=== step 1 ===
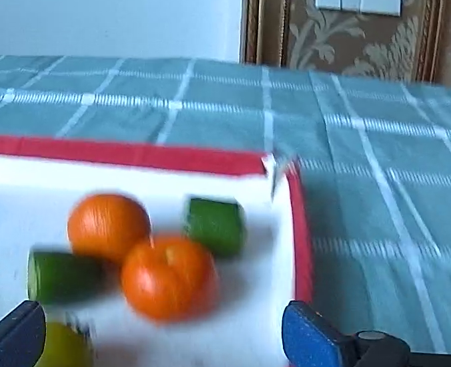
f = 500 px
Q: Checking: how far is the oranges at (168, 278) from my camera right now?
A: 8 inches.
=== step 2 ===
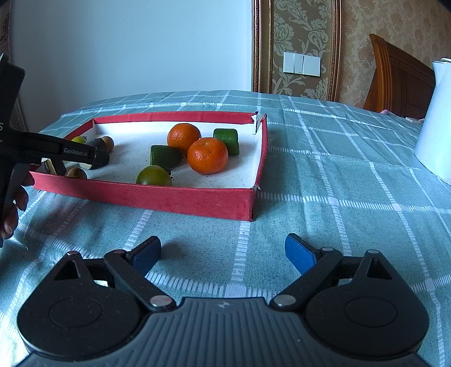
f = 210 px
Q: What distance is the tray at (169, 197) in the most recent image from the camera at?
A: 7 inches.
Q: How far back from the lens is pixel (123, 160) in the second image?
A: 10 inches.
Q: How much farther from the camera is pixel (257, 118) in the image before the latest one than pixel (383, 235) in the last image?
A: 12 inches.
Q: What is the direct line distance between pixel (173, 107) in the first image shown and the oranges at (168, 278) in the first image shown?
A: 11 inches.
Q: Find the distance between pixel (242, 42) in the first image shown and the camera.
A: 32 inches.
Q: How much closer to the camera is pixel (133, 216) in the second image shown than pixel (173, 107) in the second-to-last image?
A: 12 inches.
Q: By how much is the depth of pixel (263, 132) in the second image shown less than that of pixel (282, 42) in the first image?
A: 23 inches.
